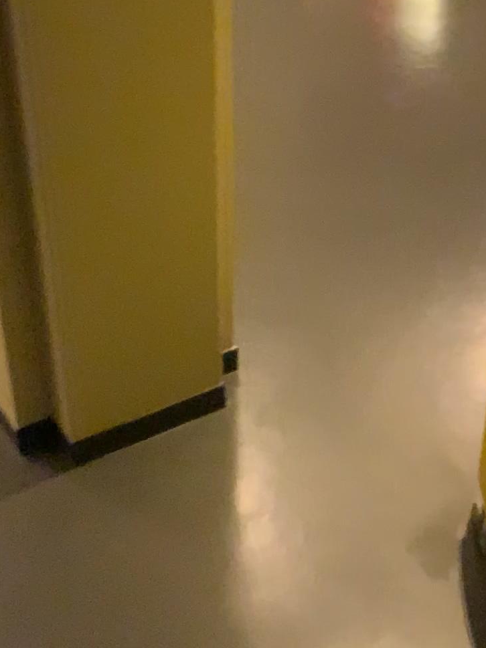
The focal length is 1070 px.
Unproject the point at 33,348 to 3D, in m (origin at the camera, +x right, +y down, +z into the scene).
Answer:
(-0.63, 0.07, 3.18)

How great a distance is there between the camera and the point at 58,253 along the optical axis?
2927mm

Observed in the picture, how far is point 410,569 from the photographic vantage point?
3.01 m

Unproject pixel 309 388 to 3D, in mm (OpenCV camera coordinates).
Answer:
(220, 213, 3631)

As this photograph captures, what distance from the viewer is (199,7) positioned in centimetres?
276

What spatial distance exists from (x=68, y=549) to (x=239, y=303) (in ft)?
4.21

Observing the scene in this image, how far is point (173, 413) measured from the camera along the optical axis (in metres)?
3.49

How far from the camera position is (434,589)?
2.96 meters

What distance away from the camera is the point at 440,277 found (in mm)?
4165

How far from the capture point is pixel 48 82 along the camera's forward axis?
8.66 feet

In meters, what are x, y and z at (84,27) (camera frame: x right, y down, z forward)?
(-0.40, -0.74, 2.61)

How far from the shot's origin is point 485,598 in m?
2.94

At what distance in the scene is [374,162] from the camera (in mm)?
4939
